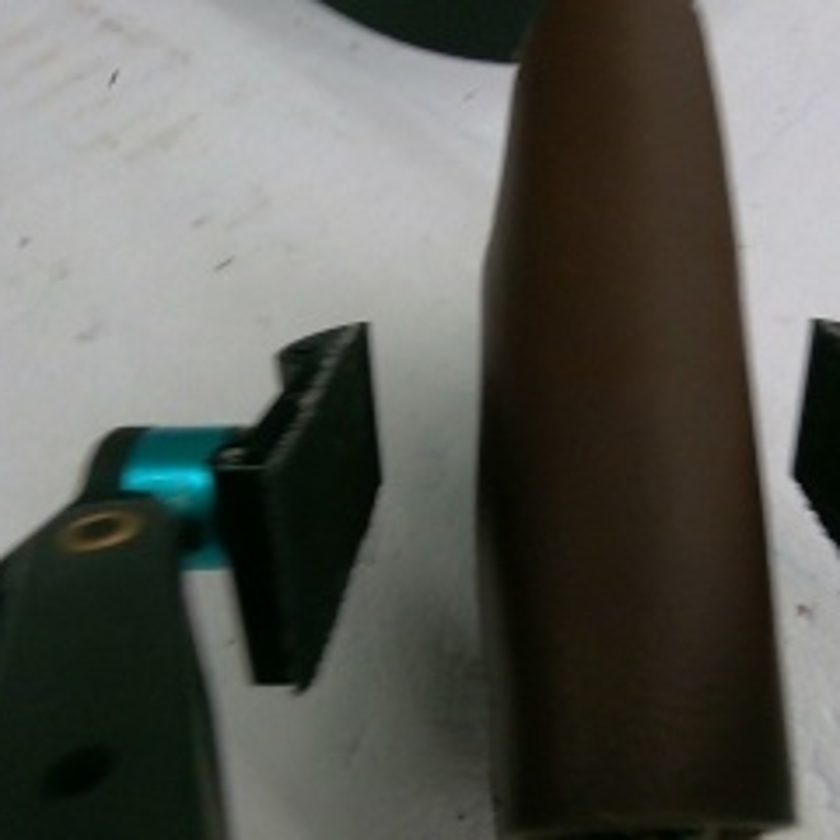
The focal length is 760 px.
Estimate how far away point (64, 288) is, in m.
0.17
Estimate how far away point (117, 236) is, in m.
0.17
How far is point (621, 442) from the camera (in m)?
0.09
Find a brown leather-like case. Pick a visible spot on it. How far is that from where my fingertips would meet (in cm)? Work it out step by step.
Where the fingertips would meet: at (587, 463), depth ≈ 11.2 cm
Brown leather-like case: at (638, 729), depth ≈ 7.3 cm
Forward = object depth - fingertip depth = 7.3 - 11.2 = -3.9 cm
Right of the fingertips ≈ 0.2 cm
Down from the fingertips ≈ 2.3 cm
Straight-line distance = sqrt(forward^2 + right^2 + down^2) = sqrt((-3.9)^2 + 0.2^2 + 2.3^2) = 4.5 cm
